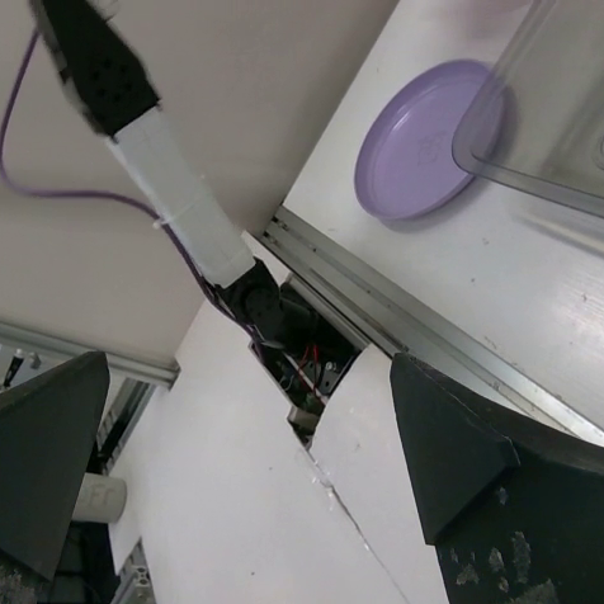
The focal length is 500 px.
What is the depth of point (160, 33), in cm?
70.5
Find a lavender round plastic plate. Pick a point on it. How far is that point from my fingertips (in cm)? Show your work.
Where the fingertips would meet: at (246, 365), depth ≈ 14.9 cm
Lavender round plastic plate: at (409, 174), depth ≈ 59.2 cm
Ahead = object depth - fingertip depth = 59.2 - 14.9 = 44.3 cm
Right of the fingertips ≈ 17.6 cm
Down from the fingertips ≈ -17.0 cm
Distance = sqrt(ahead^2 + right^2 + down^2) = sqrt(44.3^2 + 17.6^2 + (-17.0)^2) = 50.6 cm
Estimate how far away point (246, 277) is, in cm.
53.9
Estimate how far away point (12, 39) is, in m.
0.628
